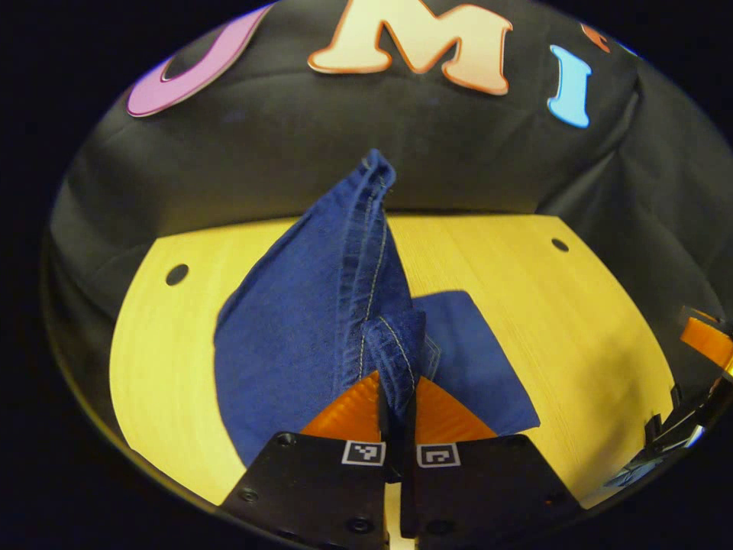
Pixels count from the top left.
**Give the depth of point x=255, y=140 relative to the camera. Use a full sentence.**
The estimated depth of point x=255, y=140 from the camera is 10.6 in.

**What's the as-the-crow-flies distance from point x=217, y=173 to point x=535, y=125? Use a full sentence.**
The distance of point x=217, y=173 from point x=535, y=125 is about 19.7 in.

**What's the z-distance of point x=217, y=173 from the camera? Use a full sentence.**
In this image, the depth of point x=217, y=173 is roughly 11.8 in.

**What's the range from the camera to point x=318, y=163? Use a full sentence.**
The distance between the lens and point x=318, y=163 is 12.8 in.

